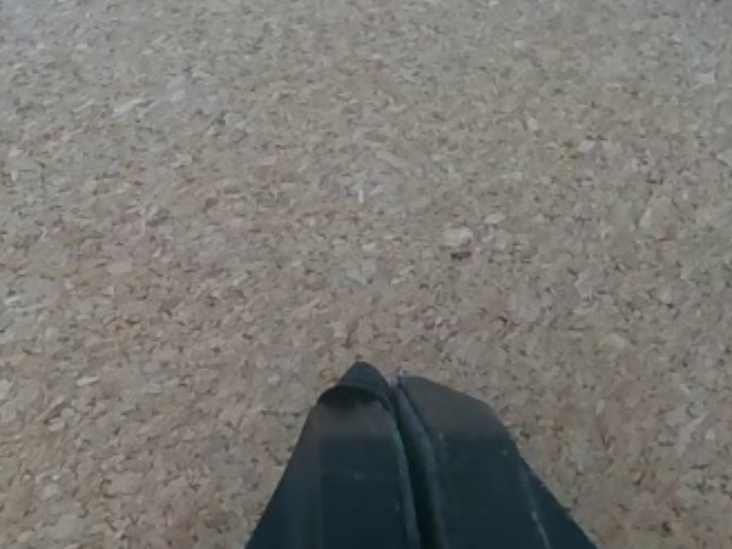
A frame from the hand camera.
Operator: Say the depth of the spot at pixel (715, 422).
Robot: 10.5 cm
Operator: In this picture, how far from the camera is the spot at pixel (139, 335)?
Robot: 11.1 cm
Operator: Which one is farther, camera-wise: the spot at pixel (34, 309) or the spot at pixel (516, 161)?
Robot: the spot at pixel (516, 161)
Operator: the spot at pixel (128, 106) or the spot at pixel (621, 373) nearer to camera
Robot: the spot at pixel (621, 373)
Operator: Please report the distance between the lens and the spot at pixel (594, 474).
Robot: 10.0 cm
